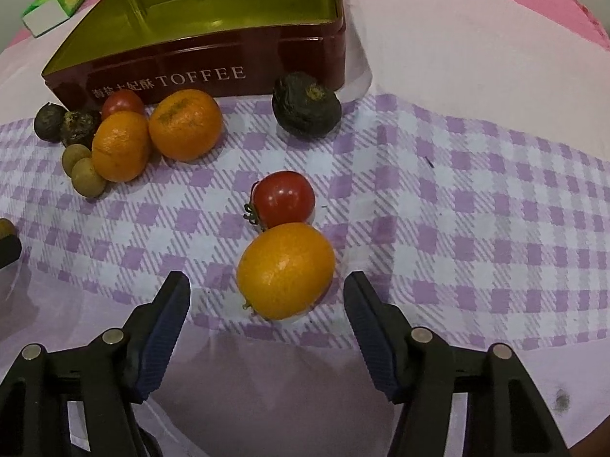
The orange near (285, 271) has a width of 3.9 cm.
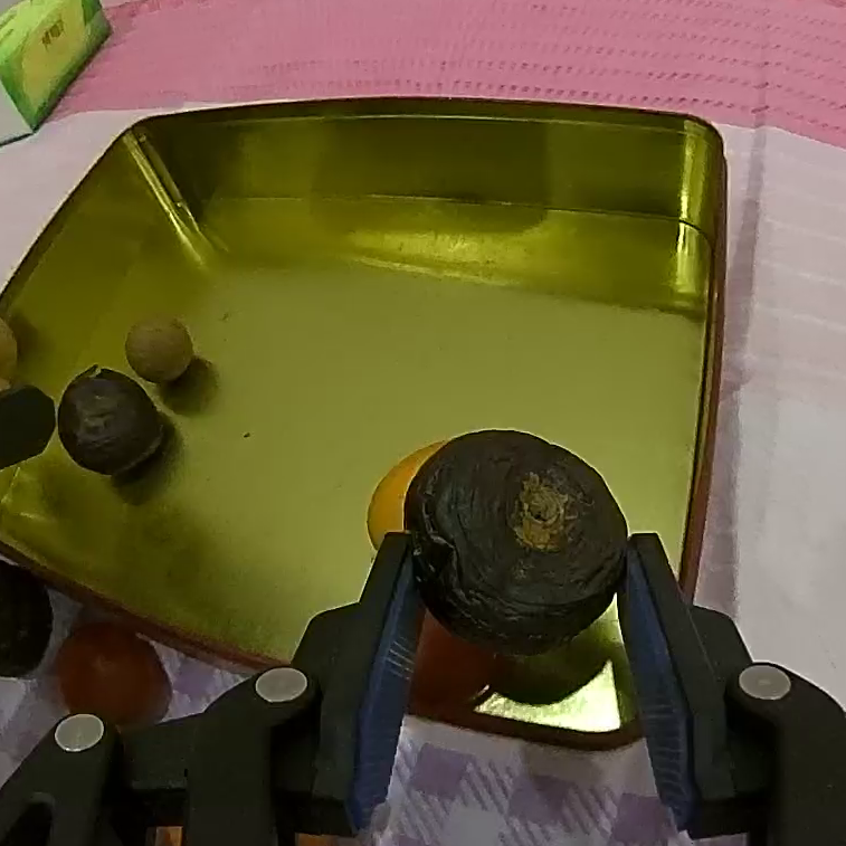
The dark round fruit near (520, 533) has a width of 3.5 cm.
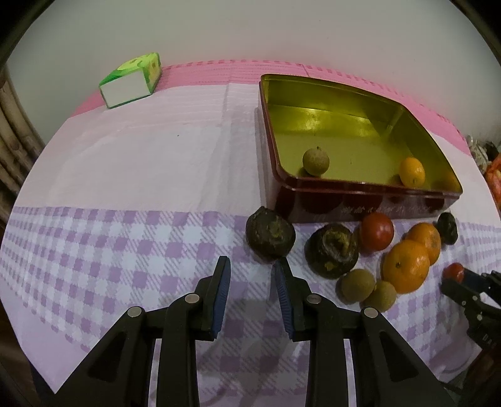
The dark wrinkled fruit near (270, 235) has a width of 3.5 cm.
